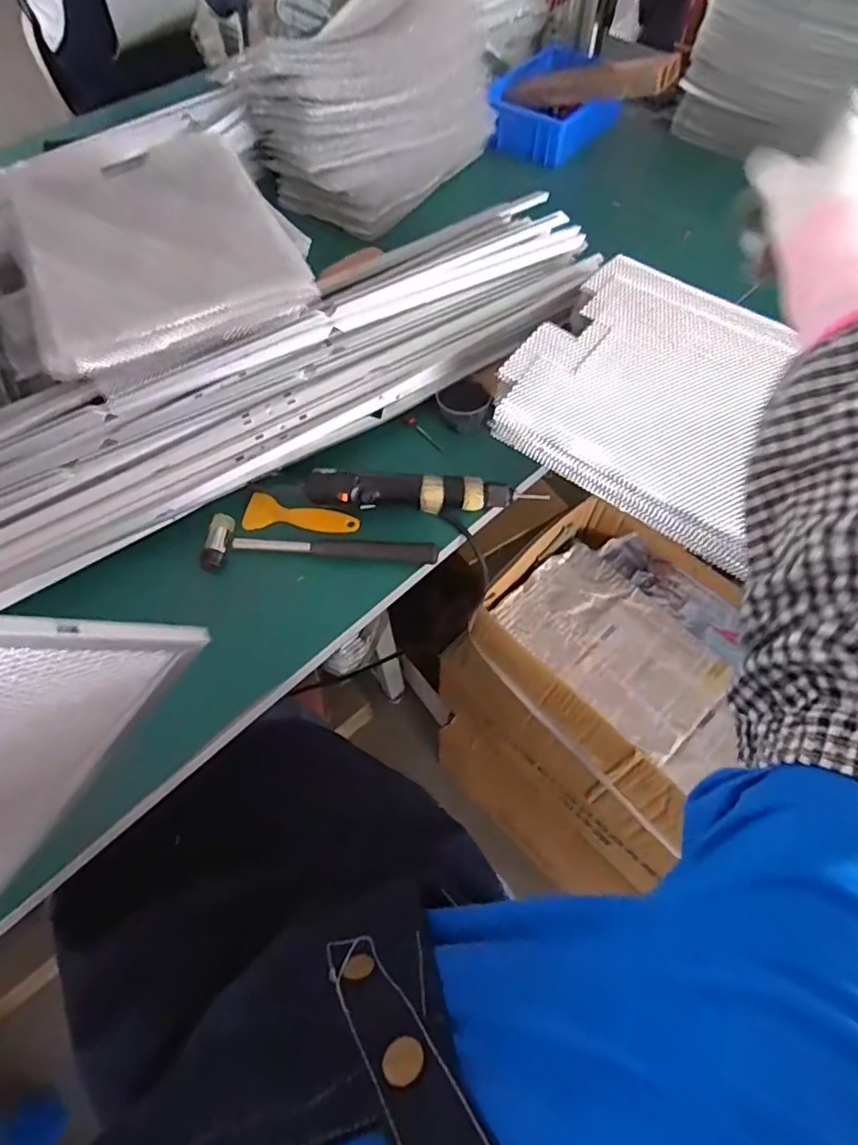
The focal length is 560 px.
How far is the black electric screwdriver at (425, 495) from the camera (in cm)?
62.6
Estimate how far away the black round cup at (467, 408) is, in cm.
67.7
